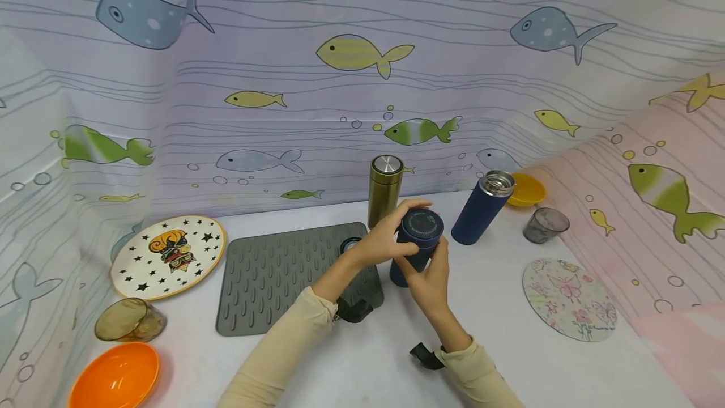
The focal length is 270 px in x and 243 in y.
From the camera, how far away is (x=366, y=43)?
39.4 centimetres

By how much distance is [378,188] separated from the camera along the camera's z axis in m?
0.525

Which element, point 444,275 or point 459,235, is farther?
point 459,235

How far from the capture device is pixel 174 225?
619 millimetres

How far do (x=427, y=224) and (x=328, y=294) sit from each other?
17.9cm

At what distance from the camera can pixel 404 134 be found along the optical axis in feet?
1.788

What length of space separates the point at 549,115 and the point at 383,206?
384 mm

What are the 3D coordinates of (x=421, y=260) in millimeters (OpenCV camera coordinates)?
(86, 101, 426)

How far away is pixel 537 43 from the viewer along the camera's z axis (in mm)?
449

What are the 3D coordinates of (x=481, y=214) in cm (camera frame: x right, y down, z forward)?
(23.8, 2.3, 55.5)

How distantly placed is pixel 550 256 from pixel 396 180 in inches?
16.82

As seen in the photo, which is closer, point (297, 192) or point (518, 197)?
point (297, 192)

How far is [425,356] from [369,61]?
0.520 metres

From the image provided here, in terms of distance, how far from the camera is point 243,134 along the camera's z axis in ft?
1.581

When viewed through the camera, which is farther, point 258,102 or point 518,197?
point 518,197

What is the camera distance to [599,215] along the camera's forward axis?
22.78 inches

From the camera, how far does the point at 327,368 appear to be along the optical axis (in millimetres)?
475

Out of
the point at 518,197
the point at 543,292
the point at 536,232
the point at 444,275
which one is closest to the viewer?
the point at 444,275

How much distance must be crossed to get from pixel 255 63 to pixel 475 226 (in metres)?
0.528

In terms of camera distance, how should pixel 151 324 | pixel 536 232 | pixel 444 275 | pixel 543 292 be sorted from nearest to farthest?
pixel 444 275 → pixel 151 324 → pixel 543 292 → pixel 536 232

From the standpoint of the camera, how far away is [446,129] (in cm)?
57.2

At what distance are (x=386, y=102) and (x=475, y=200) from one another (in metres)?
0.278

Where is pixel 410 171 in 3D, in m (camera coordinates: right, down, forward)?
(0.105, -0.088, 0.646)
